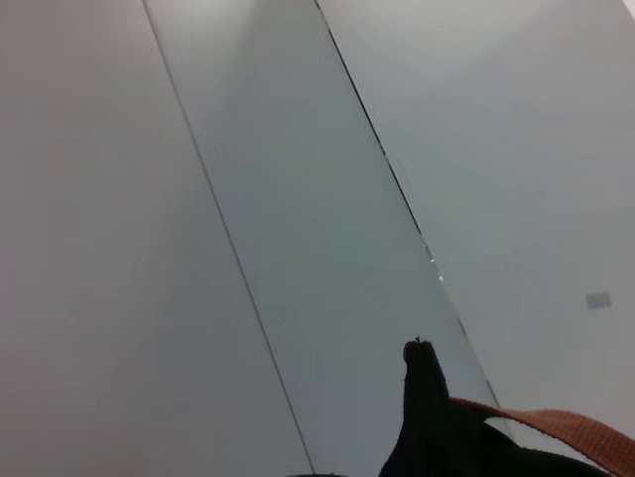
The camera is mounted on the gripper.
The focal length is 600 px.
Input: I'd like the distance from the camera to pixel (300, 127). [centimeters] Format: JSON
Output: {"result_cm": 94.3}
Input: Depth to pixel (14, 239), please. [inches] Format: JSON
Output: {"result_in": 22.5}
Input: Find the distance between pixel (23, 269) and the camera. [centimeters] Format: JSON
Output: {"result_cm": 56.6}
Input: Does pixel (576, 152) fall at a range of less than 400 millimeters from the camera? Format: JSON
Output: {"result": false}
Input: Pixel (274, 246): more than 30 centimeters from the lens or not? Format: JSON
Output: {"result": true}
